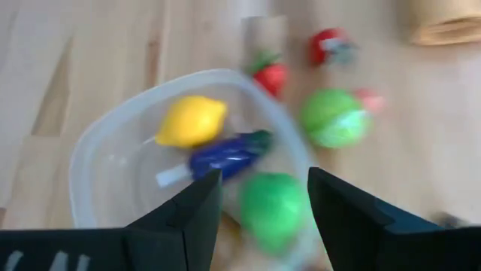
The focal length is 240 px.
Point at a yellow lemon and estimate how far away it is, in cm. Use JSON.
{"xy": [192, 123], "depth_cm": 18.8}
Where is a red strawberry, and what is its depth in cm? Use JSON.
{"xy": [271, 75], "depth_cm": 21.0}
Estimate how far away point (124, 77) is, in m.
0.246
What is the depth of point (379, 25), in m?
0.244
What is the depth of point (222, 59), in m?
0.245
